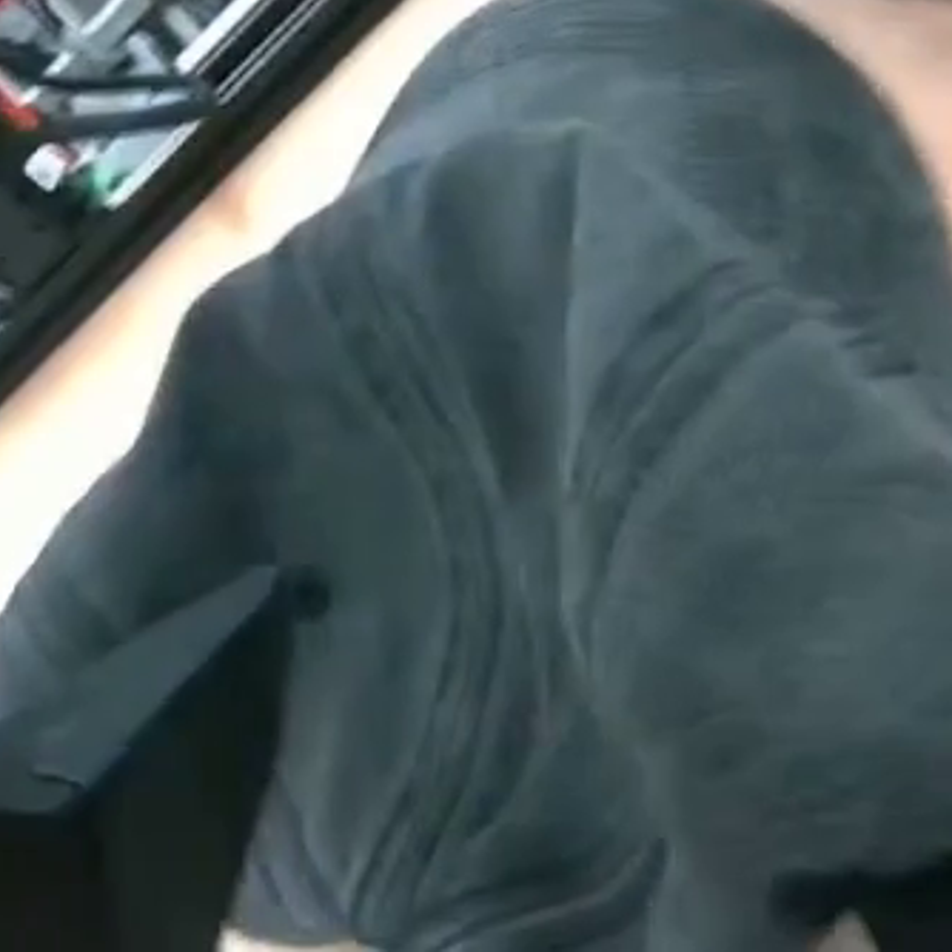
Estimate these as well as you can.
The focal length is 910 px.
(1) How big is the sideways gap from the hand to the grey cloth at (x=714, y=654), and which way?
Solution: 0.014 metres to the right
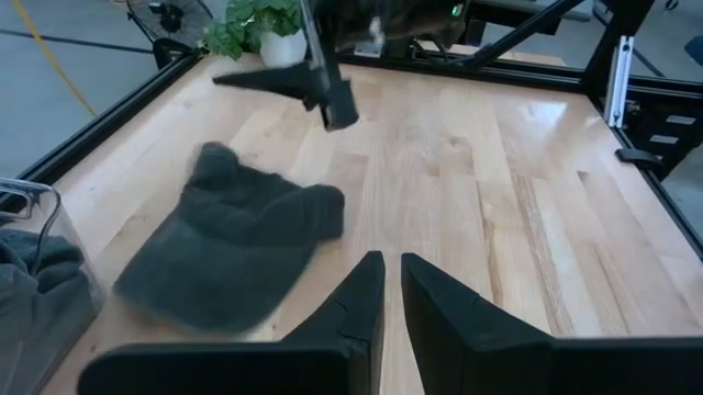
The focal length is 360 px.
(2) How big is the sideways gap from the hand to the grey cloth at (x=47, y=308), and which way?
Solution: 0.225 metres to the left
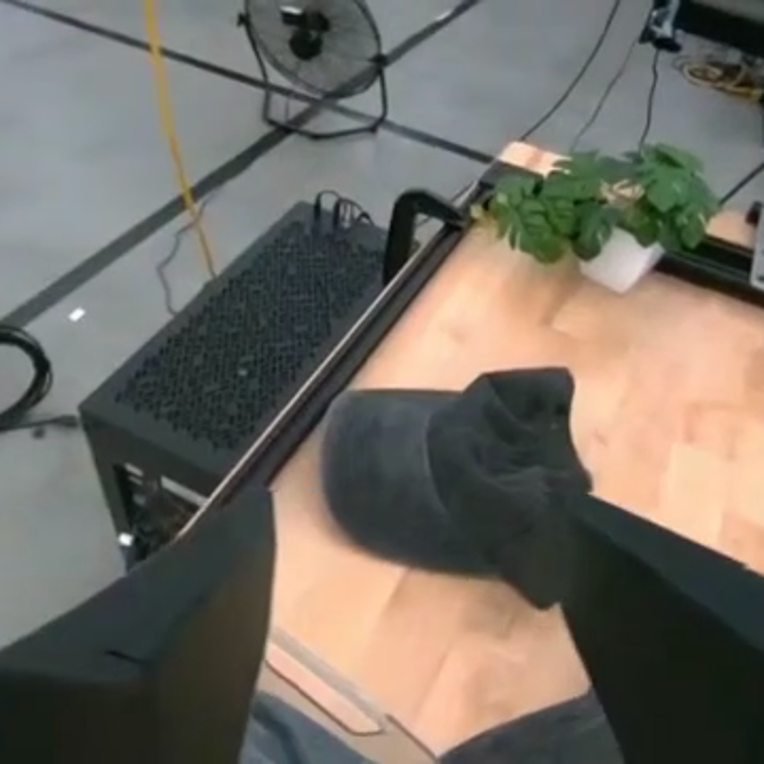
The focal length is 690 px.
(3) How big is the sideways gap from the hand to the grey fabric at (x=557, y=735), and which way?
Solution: 0.108 metres to the right
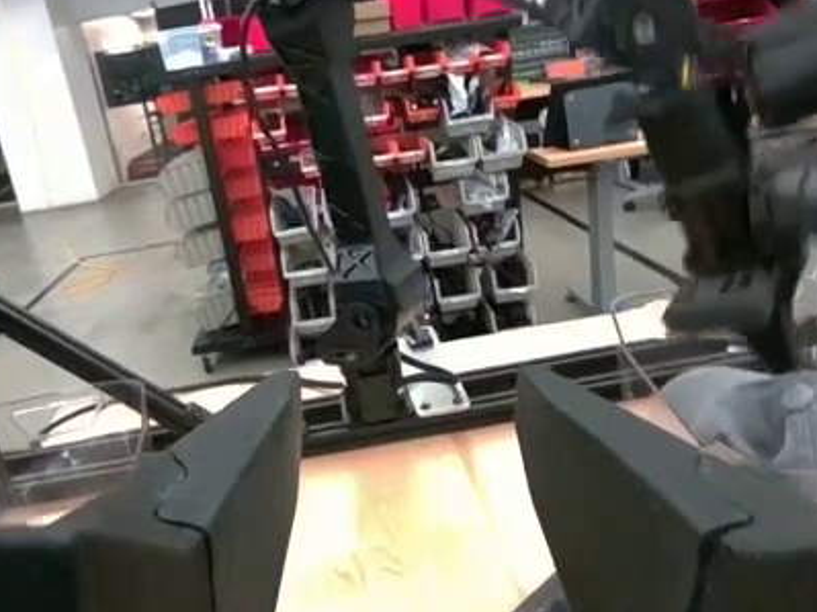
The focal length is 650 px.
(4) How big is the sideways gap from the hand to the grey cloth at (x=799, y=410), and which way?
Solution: 0.248 metres to the right
